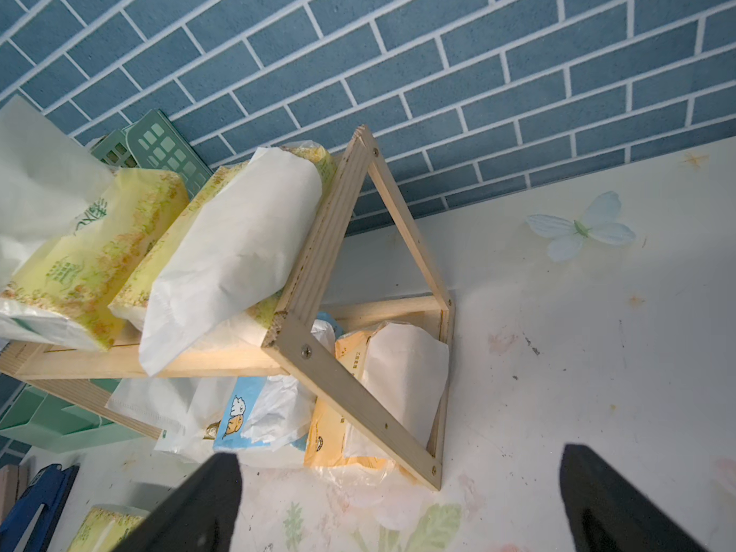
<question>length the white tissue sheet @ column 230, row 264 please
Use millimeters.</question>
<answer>129</answer>
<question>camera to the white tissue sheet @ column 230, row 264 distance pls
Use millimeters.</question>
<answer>167</answer>
